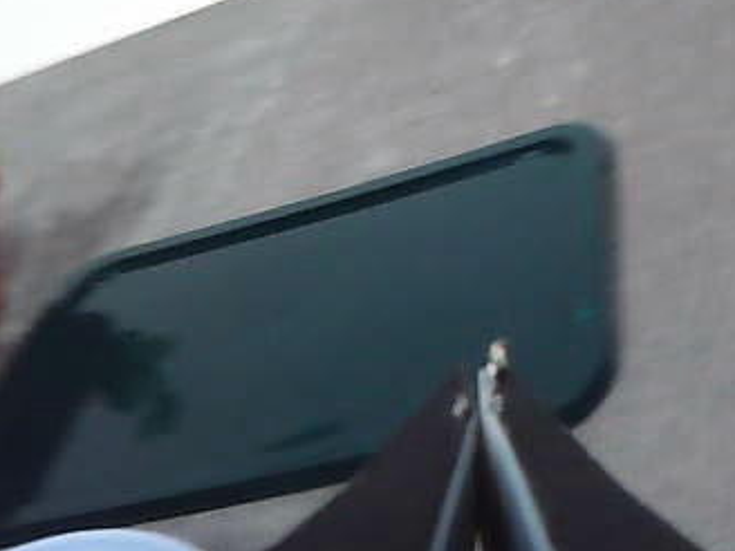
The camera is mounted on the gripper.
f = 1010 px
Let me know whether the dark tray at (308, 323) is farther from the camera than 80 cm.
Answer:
No
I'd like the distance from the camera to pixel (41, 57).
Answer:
Around 83.6 cm.
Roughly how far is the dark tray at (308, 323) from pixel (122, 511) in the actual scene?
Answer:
Around 9.0 cm.
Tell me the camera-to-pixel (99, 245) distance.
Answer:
Roughly 53.6 cm from the viewpoint.
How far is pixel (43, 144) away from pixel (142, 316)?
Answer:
Best guess: 29.7 cm.
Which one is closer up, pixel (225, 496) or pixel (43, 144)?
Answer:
Pixel (225, 496), I think.
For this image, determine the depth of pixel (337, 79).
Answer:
It's roughly 57.2 cm from the lens.
